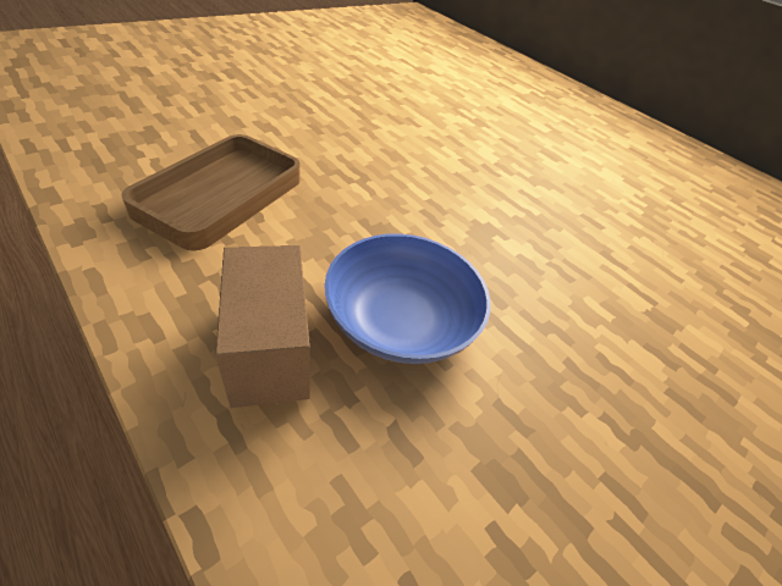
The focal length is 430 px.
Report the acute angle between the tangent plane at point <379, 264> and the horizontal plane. 43°.
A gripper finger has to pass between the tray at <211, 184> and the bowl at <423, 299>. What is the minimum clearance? 5 in.
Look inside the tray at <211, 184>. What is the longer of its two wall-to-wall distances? 6 in.
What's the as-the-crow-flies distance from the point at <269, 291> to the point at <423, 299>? 6 in.
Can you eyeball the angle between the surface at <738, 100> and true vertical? 0°.
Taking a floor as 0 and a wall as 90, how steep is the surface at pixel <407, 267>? 38°.
